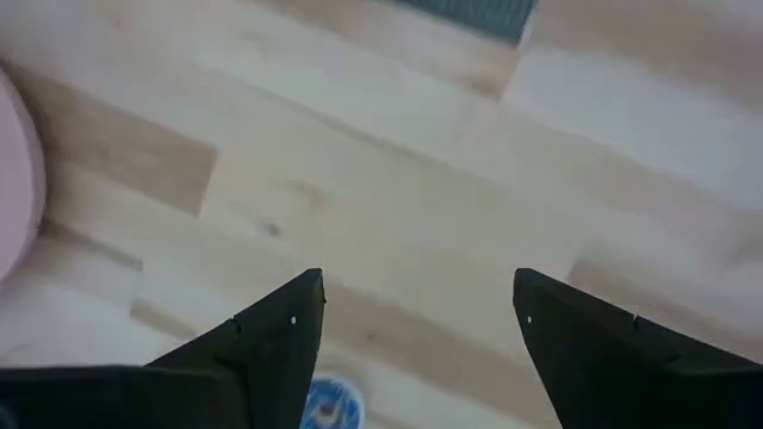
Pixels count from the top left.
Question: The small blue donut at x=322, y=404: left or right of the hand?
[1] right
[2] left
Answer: [2]

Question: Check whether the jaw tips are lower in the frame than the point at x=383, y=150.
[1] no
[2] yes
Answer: [2]

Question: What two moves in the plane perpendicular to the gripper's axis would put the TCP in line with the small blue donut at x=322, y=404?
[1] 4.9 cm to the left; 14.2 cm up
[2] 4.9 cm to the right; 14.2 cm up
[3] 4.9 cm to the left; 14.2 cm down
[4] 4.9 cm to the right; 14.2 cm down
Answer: [3]

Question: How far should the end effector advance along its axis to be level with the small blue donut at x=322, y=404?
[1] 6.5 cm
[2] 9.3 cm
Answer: [2]

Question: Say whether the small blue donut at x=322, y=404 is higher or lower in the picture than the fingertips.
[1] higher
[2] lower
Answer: [2]

